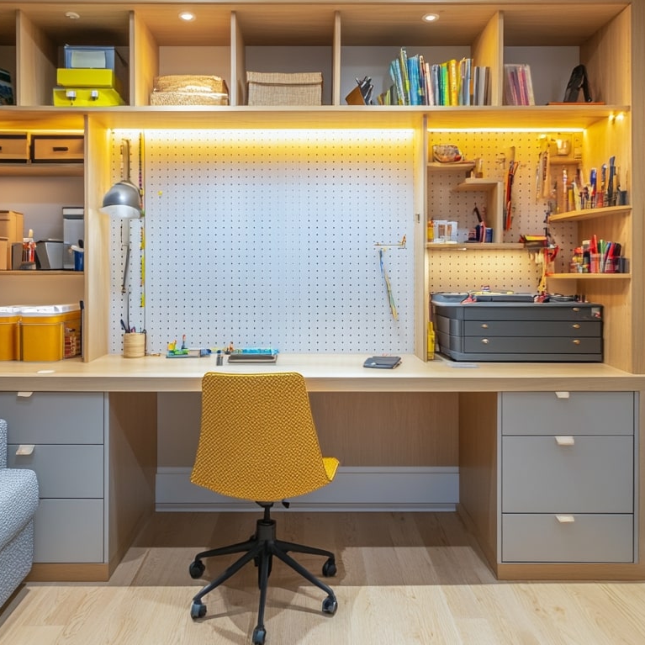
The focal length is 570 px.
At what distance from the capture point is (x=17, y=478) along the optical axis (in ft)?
6.88

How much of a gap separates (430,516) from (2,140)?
110 inches

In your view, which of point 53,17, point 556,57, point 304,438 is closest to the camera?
point 304,438

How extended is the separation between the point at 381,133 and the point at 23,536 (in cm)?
242

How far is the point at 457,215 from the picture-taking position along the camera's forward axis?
2.94 m

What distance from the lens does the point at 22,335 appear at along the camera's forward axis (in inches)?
101

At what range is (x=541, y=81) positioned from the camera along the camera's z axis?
292 cm

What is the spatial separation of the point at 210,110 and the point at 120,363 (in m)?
1.22

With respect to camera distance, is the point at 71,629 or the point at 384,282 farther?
the point at 384,282

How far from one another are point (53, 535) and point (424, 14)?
2.72 m

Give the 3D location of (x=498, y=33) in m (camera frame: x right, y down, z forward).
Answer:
(0.77, -1.27, 2.48)

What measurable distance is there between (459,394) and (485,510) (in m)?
0.66

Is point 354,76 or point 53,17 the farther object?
point 354,76

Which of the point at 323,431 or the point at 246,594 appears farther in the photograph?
the point at 323,431

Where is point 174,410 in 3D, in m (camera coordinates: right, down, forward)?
(-0.79, 0.47, 3.03)

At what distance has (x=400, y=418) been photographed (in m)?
3.10

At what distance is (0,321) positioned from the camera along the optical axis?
8.32 feet

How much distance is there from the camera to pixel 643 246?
2.49 metres

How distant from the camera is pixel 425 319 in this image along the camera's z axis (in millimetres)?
2652

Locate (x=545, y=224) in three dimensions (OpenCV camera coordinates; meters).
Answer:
(1.13, -0.51, 2.96)

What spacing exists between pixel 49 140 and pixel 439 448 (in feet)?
8.14

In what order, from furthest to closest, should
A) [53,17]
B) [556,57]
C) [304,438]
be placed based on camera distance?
[556,57]
[53,17]
[304,438]

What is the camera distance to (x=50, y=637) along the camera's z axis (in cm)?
199
